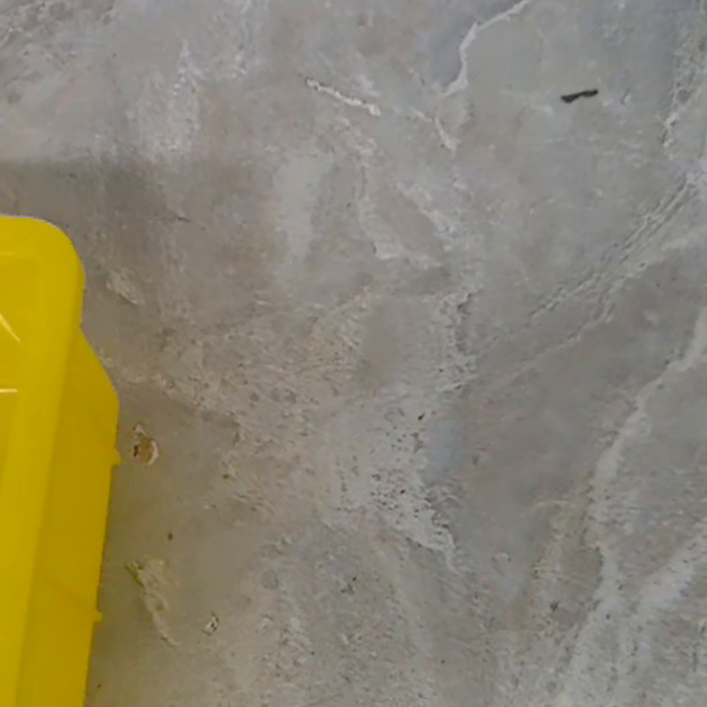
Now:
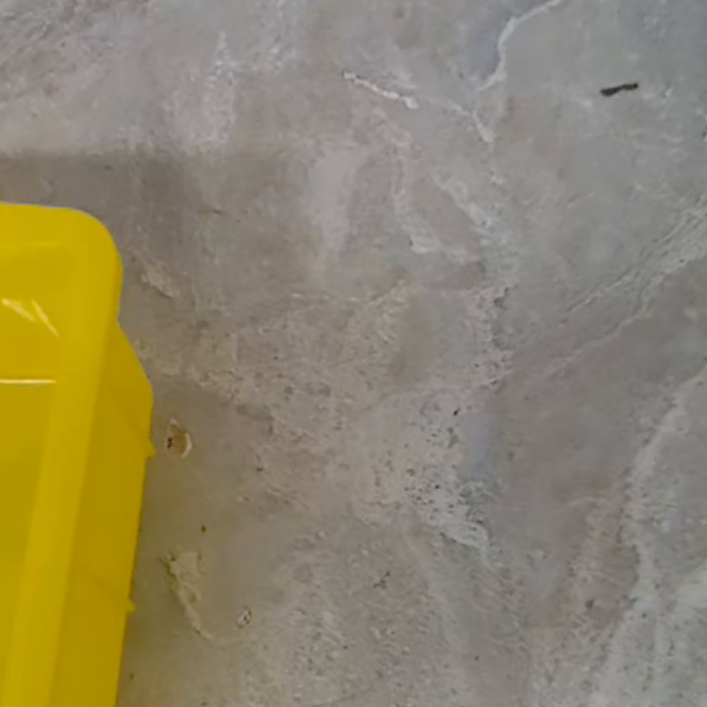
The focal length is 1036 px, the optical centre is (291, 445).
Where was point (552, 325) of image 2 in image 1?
[515, 329]
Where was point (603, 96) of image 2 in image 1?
[563, 102]
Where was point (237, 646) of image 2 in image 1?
[204, 653]
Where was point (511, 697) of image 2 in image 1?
[477, 699]
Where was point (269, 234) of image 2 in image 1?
[234, 241]
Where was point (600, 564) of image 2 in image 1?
[564, 567]
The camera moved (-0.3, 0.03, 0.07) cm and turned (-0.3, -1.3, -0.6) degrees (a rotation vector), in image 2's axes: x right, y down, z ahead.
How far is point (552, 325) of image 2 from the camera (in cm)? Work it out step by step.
Match in image 1: (515, 329)
Lens distortion: small, but non-square pixels can throw off triangulation
Estimated depth ≈ 29.6 cm
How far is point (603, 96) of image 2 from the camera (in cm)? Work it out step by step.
Match in image 1: (563, 102)
Lens distortion: small, but non-square pixels can throw off triangulation
Estimated depth ≈ 31.9 cm
